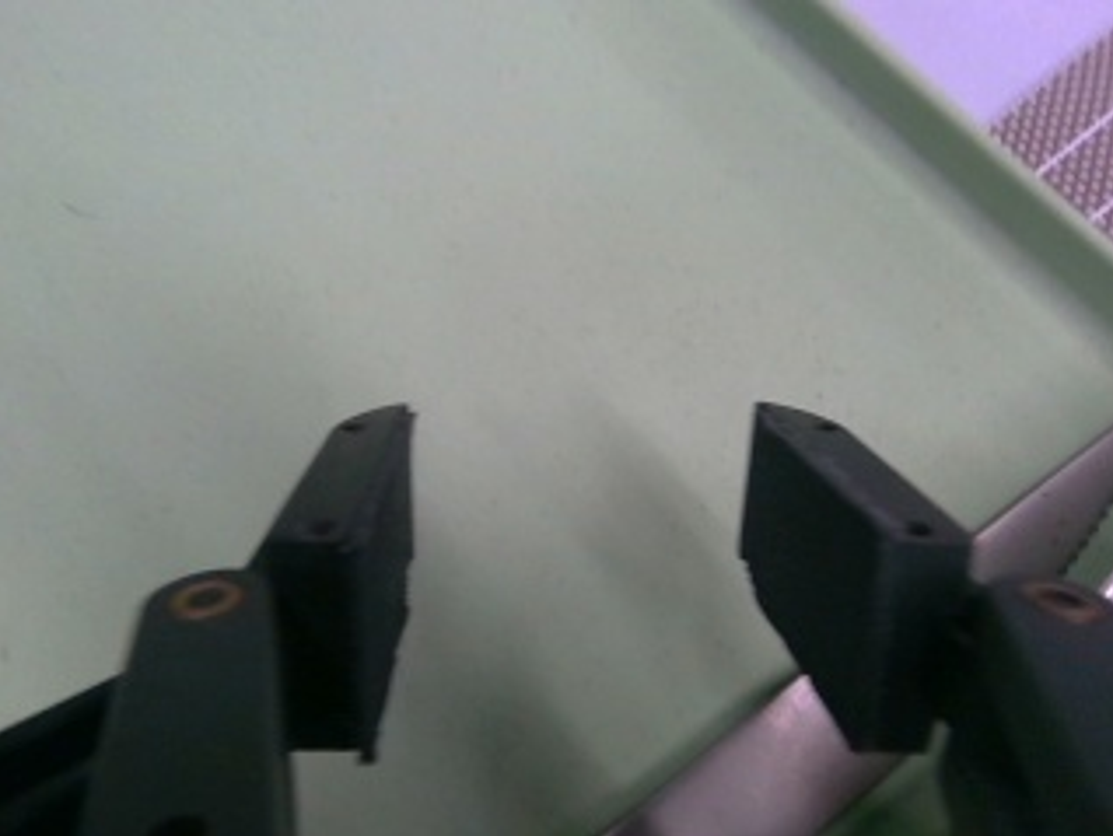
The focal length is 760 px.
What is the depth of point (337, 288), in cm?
15.6
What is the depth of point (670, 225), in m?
0.15
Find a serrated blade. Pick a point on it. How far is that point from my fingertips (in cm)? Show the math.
Where the fingertips would meet: pixel (570, 463), depth ≈ 11.2 cm
Serrated blade: pixel (1069, 484), depth ≈ 13.1 cm
Forward = object depth - fingertip depth = 13.1 - 11.2 = 1.9 cm
Right of the fingertips ≈ 8.8 cm
Down from the fingertips ≈ 0.5 cm
Straight-line distance = √(forward² + right² + down²) = √(1.9² + 8.8² + 0.5²) = 9.0 cm
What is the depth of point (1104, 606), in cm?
6.5
